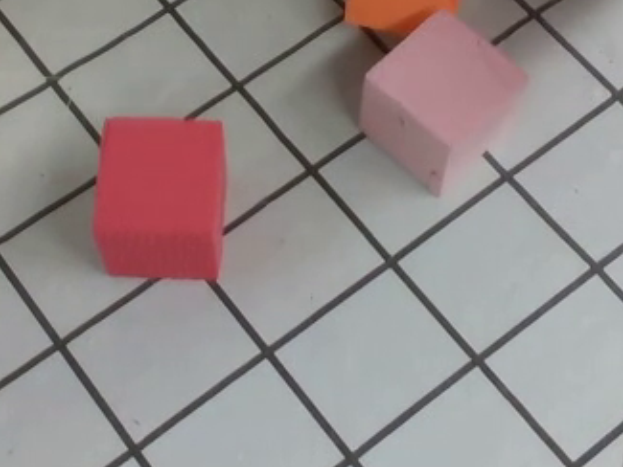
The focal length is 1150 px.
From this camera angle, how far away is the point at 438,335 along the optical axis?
1.163 feet

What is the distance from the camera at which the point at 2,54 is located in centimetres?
39.5

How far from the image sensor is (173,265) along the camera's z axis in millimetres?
352

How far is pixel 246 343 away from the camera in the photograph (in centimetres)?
35.3

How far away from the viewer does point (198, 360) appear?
35.1cm

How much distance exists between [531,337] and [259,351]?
0.269 feet

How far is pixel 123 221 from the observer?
13.03 inches

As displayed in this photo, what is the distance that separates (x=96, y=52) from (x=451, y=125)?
0.13 meters

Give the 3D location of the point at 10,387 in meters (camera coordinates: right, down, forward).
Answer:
(-0.090, 0.046, 0.347)

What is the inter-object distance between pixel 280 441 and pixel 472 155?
0.11 meters

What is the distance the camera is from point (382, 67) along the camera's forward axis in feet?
1.16

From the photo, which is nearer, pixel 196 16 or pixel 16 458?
pixel 16 458

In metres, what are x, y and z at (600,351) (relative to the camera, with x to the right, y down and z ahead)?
(0.086, 0.035, 0.353)

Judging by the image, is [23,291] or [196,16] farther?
[196,16]

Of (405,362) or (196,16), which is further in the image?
(196,16)

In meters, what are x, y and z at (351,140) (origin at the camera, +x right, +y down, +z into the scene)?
(0.013, -0.031, 0.382)

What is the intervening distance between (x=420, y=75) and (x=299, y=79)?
5.4 cm

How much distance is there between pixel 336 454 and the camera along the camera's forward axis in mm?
340

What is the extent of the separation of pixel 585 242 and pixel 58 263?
16.6 cm

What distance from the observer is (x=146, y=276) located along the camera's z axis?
0.36 m

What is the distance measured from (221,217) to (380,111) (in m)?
0.06
